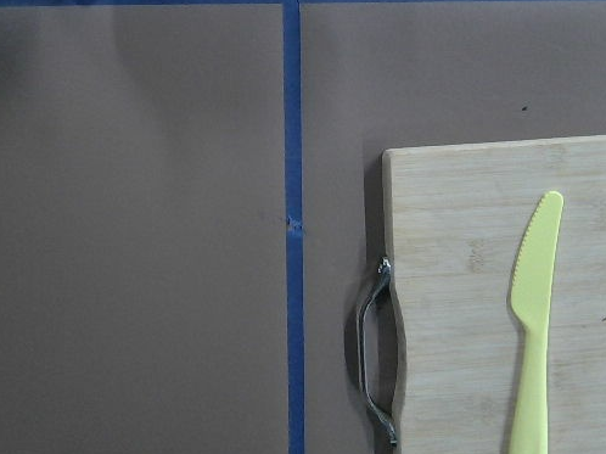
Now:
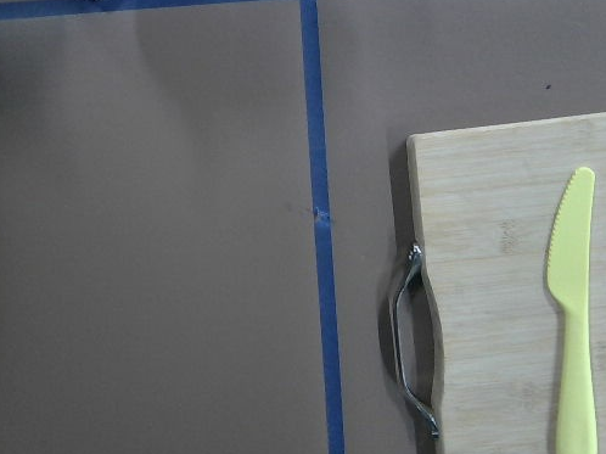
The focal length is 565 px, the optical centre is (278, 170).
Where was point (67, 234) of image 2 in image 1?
[33, 233]
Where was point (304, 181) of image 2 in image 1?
[278, 190]
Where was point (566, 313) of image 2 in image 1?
[527, 331]
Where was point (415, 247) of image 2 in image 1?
[385, 261]
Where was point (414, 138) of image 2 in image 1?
[390, 153]
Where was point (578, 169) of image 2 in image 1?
[548, 193]
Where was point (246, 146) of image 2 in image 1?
[221, 152]
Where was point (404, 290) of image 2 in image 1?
[372, 302]
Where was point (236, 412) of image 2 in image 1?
[199, 415]
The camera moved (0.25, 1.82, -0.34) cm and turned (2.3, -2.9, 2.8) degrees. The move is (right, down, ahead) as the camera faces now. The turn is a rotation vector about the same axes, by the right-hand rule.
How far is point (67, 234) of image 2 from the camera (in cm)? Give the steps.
Same point in image 1: (33, 233)
Lens distortion: small
Without the rotation = (33, 233) rotated by (-2.3, 2.9, -2.8) degrees = (69, 266)
Parallax in y = 266 - 234 = 32 px
Pixels from centre = 266 - 170 = 96 px
Depth = (focal length × move down - pixels from centre × move ahead) / parallax = (565 × 1.82 - 96 × (-0.34)) / 32 = (1028.3 - (-32.64)) / 32 = 1060.94 / 32 = 33.2 cm
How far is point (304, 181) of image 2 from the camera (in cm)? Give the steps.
Same point in image 1: (278, 190)
Lens distortion: small
Without the rotation = (278, 190) rotated by (-2.3, 2.9, -2.8) degrees = (308, 212)
Parallax in y = 212 - 181 = 31 px
Pixels from centre = 212 - 170 = 42 px
Depth = (focal length × move down - pixels from centre × move ahead) / parallax = (565 × 1.82 - 42 × (-0.34)) / 31 = (1028.3 - (-14.28)) / 31 = 1042.58 / 31 = 33.6 cm
